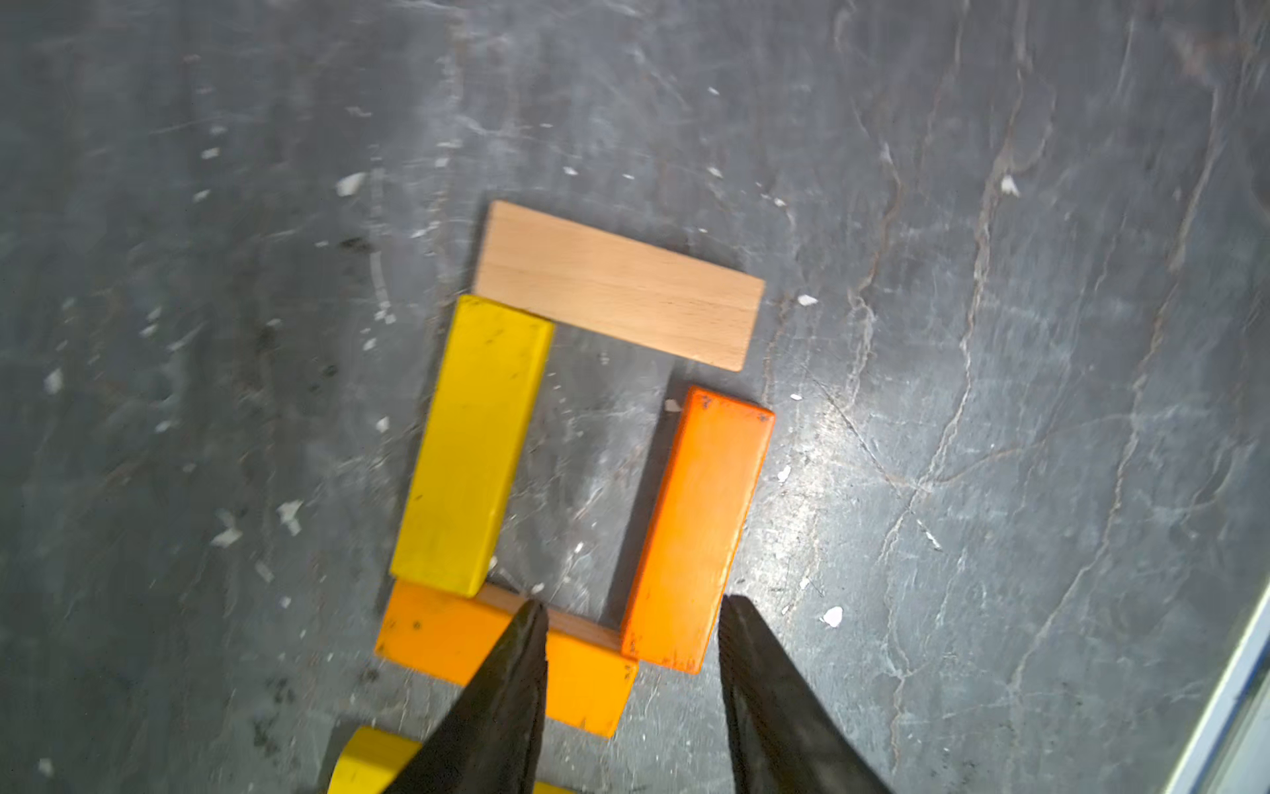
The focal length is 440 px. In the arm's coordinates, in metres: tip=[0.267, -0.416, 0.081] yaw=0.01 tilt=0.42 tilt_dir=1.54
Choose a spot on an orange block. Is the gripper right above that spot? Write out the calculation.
Orange block: pixel (694, 529)
Spot straight below the gripper: (629, 518)
Gap right in the image ≈ 0.022 m
Gap up in the image ≈ 0.002 m
Image right, in the arm's axes = (cos(yaw), sin(yaw)) = (cos(0.01), sin(0.01)) = (1.000, 0.010)
Image up, in the arm's axes = (-sin(yaw), cos(yaw)) = (-0.010, 1.000)
Move = gap right × image right + gap up × image up = 0.022 × (1.000, 0.010) + 0.002 × (-0.010, 1.000) = (0.022, 0.002) m
Goal = tip + move = (0.267, -0.416) + (0.022, 0.002) = (0.289, -0.414) m
Distance to move = √(0.022² + 0.002²) = 0.022 m
Lined up (within 0.02 m)? 0.022 ≥ 0.02, so no
